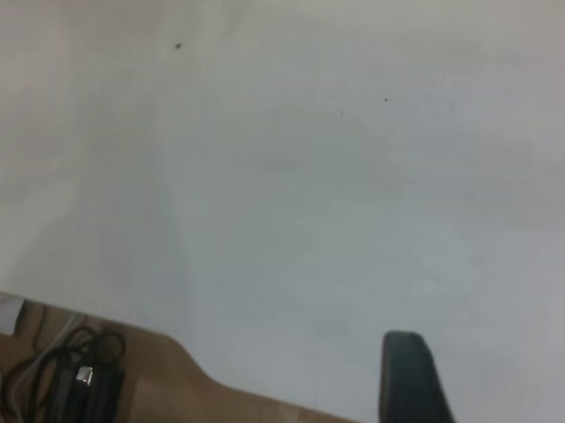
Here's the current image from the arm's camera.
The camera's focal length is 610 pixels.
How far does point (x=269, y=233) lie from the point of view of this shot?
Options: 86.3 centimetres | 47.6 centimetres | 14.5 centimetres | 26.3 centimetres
47.6 centimetres
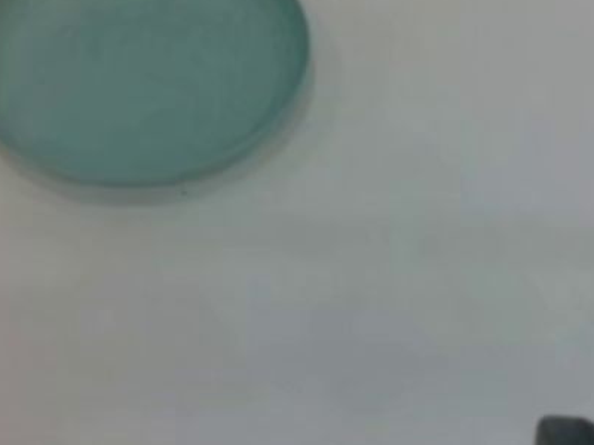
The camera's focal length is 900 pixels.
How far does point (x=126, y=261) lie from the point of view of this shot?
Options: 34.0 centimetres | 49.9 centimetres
49.9 centimetres
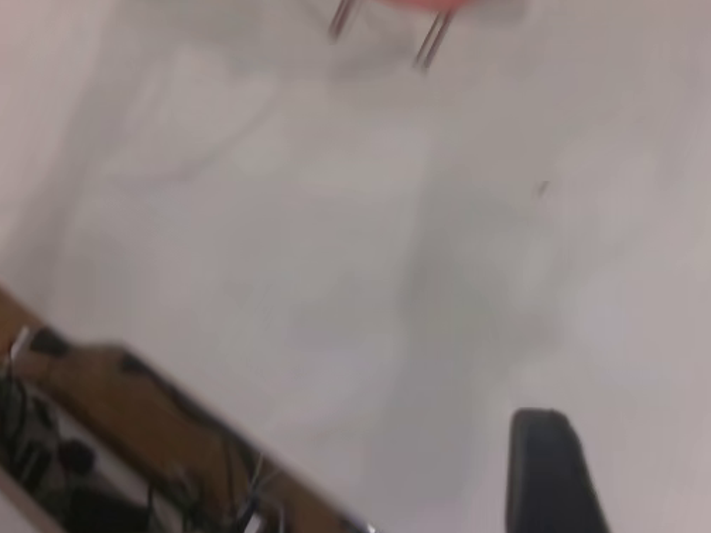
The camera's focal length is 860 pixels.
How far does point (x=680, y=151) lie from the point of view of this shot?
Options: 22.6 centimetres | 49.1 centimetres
49.1 centimetres
